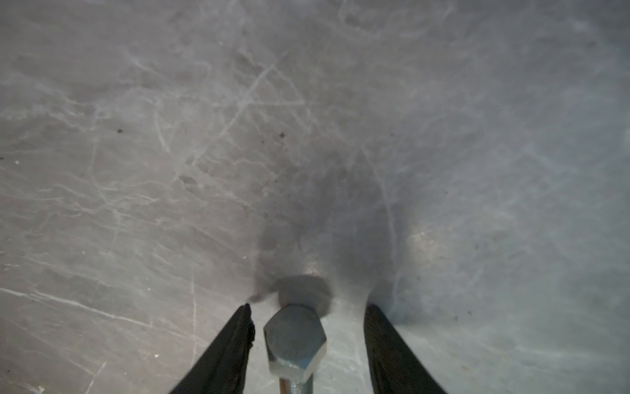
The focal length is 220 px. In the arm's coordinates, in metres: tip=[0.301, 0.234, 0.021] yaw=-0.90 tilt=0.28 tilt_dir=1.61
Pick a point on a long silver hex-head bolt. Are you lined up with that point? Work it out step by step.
Long silver hex-head bolt: pixel (294, 344)
Spot straight below the gripper: (305, 317)
Error right in the picture ≈ -0.002 m
Error up in the picture ≈ -0.001 m
Picture right, in the arm's axes = (cos(yaw), sin(yaw)) = (cos(-0.90), sin(-0.90)) = (0.622, -0.783)
Picture up, in the arm's axes = (-sin(yaw), cos(yaw)) = (0.783, 0.622)
Move = error right · picture right + error up · picture up = -0.002 · (0.622, -0.783) + (-0.001) · (0.783, 0.622) = (-0.002, 0.001) m
New position = tip + move = (0.301, 0.234) + (-0.002, 0.001) = (0.299, 0.235) m
Distance to move = √((-0.002)² + 0.001²) = 0.002 m
Lined up (within 0.02 m)? 0.002 < 0.02, so yes
